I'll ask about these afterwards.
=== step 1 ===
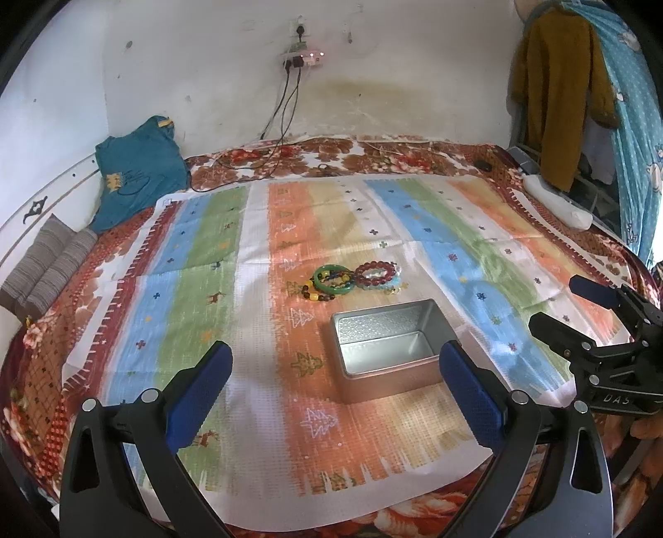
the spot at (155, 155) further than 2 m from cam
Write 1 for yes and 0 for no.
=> 0
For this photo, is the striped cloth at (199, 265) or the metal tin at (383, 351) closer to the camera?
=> the metal tin
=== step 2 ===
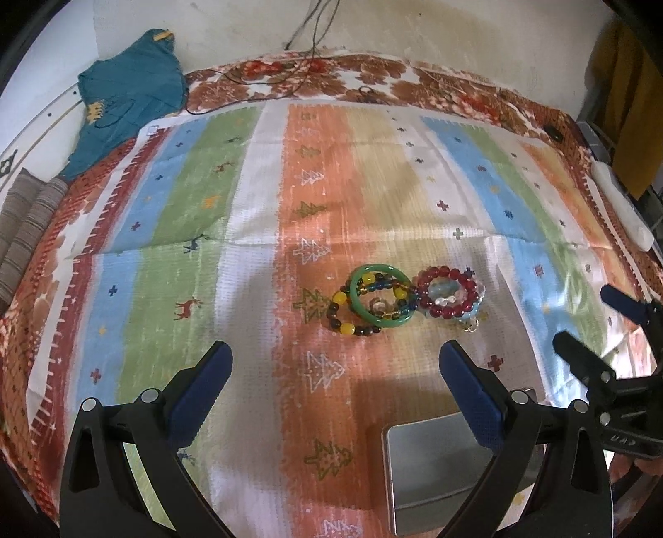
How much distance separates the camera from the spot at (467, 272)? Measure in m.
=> approximately 0.287 m
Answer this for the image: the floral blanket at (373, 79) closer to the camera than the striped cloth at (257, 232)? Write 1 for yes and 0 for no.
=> 0
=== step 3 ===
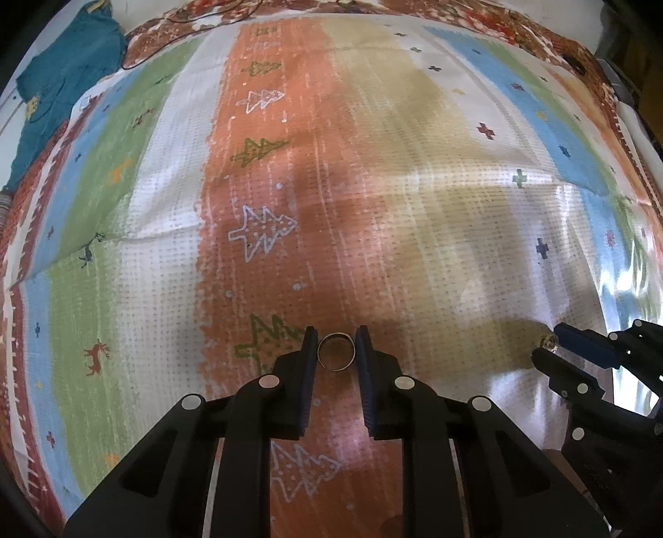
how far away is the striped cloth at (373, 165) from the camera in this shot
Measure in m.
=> approximately 0.153 m
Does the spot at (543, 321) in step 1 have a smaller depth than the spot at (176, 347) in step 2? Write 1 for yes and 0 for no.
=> 1
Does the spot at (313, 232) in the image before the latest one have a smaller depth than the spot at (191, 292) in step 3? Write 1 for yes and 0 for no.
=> 0
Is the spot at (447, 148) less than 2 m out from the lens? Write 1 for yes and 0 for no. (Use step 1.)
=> 1
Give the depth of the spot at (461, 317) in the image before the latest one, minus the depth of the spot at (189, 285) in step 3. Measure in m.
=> 0.127 m
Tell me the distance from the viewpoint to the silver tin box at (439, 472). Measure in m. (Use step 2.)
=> approximately 0.166 m
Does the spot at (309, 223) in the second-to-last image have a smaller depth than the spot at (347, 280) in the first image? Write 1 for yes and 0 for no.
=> 1
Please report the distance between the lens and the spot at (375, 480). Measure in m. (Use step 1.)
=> approximately 0.188 m
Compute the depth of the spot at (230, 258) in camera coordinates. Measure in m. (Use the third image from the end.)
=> approximately 0.477 m
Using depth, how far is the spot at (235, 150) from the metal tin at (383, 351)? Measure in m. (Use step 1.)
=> approximately 1.018 m
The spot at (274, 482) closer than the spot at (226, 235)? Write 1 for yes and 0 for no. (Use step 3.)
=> 1
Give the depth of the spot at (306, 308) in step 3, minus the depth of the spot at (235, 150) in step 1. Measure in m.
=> -0.815 m
